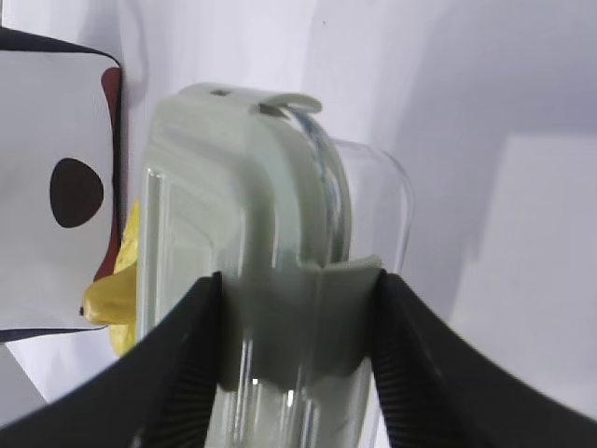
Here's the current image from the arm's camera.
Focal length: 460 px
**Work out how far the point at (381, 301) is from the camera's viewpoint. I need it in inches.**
4.1

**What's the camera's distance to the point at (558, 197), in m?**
0.160

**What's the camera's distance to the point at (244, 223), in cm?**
10.5

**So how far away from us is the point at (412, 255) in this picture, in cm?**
20.1

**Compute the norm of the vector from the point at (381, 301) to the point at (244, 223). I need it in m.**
0.036

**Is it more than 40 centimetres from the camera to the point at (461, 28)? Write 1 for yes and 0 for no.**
0

